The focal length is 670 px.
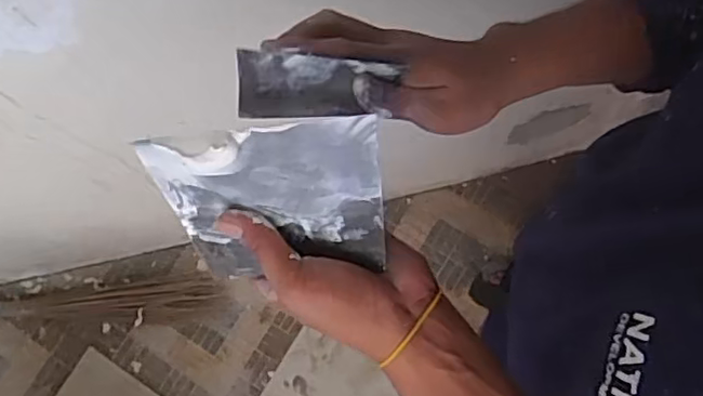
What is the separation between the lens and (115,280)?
1.551 m

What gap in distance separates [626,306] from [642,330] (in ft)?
0.066

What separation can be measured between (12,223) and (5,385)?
0.540m

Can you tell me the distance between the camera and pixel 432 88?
390 mm

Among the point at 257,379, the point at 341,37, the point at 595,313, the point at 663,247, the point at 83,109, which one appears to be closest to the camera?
the point at 663,247

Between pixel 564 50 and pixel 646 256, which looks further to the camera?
pixel 564 50

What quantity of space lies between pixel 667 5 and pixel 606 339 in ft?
0.792

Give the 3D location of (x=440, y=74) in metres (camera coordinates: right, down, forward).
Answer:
(0.052, -0.073, 0.392)

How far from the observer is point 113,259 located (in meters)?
1.574

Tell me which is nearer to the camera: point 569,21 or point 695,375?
point 695,375

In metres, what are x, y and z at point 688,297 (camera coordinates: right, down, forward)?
(0.137, 0.040, 0.271)

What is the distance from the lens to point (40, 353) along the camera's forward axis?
5.015 ft

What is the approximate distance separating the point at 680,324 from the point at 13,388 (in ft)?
5.241

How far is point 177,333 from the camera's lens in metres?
1.506

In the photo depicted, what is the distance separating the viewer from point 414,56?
0.391 m

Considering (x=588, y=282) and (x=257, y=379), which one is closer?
(x=588, y=282)

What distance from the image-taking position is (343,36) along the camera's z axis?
0.374 metres

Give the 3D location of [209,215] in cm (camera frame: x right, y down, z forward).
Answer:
(-8.6, 1.1, 40.2)

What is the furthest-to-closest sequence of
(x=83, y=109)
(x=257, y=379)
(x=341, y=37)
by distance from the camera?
(x=257, y=379) → (x=83, y=109) → (x=341, y=37)

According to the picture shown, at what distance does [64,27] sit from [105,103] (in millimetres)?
182

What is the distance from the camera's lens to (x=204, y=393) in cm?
148.0

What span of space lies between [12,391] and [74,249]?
0.372m

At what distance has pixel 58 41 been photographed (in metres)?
0.667
